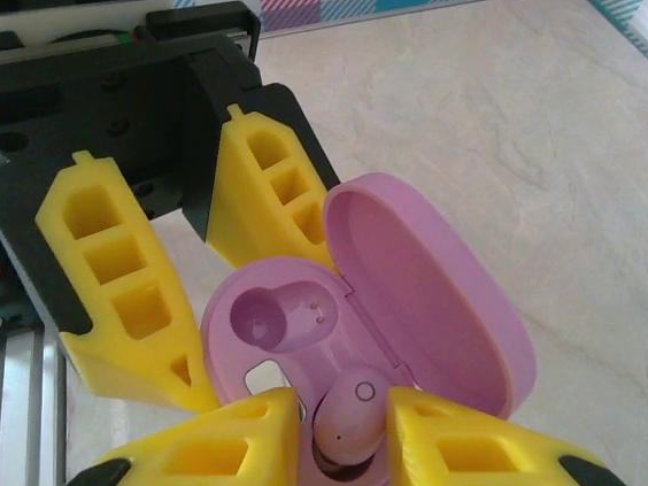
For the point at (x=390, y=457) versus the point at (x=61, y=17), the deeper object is the point at (x=61, y=17).
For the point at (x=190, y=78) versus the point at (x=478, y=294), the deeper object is the point at (x=190, y=78).
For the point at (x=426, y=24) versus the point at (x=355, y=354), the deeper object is the point at (x=426, y=24).
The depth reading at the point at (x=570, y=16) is 24.0 inches.
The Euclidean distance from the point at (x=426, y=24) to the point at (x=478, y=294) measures 24.1 inches.
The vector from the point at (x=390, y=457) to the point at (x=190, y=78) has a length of 4.2 inches.
